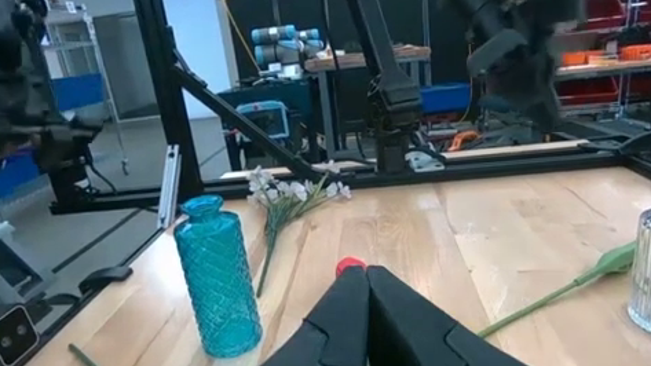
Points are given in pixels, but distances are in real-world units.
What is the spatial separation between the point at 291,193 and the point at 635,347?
471 mm

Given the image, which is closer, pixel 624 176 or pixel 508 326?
pixel 508 326

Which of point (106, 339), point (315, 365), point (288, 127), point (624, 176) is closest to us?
point (315, 365)

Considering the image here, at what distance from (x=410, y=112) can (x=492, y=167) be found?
162 mm

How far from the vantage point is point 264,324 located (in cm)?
40.7

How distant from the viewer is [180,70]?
713 mm

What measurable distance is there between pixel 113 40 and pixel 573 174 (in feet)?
15.746

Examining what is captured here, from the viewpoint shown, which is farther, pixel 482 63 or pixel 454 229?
pixel 454 229

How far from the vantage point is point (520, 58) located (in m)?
0.461

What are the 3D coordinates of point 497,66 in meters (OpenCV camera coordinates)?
(0.183, -0.123, 0.473)

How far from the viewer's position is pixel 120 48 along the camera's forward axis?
4.513 m

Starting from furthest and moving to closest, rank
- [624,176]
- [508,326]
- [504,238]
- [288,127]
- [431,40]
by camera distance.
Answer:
[431,40] > [288,127] > [624,176] > [504,238] > [508,326]

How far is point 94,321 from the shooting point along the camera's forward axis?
44.5 cm

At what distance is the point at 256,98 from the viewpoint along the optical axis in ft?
8.601

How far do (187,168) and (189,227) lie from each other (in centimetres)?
44.2

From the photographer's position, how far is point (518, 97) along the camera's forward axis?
0.476 metres

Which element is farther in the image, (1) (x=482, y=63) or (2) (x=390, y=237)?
(2) (x=390, y=237)

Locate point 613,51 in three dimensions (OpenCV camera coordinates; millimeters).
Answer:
(1773, -808, 2736)

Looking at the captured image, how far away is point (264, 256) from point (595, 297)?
35.5 centimetres

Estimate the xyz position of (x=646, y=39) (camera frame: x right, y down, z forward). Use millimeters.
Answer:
(1984, -888, 2746)

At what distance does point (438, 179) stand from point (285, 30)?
6.961 feet

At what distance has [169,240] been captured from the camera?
630mm

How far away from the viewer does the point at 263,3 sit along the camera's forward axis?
14.589ft
